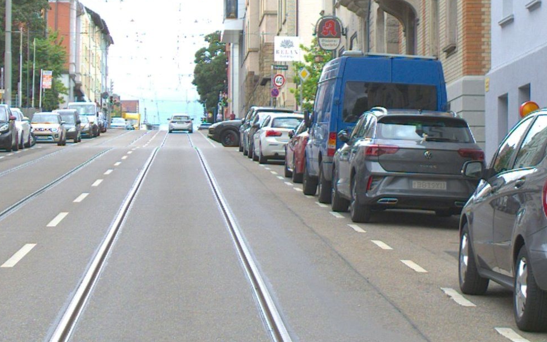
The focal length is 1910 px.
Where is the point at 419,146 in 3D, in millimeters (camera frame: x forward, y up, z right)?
(25104, 323, 1903)

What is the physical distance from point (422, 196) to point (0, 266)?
8.60m

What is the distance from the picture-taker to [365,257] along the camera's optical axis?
19.3m

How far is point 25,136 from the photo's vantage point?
198ft

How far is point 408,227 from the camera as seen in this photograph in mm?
25069

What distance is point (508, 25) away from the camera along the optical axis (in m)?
39.0

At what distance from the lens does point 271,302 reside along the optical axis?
14936 mm

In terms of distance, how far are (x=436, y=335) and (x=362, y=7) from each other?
54204mm

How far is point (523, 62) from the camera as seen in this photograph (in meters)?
34.2

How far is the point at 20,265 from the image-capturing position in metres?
17.8

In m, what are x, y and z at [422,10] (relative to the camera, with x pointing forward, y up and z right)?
(48.95, 4.07, 3.79)

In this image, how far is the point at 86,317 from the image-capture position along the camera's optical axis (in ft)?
45.3

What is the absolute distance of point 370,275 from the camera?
1752 centimetres

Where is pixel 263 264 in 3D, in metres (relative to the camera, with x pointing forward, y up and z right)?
(18.66, -0.90, -0.10)
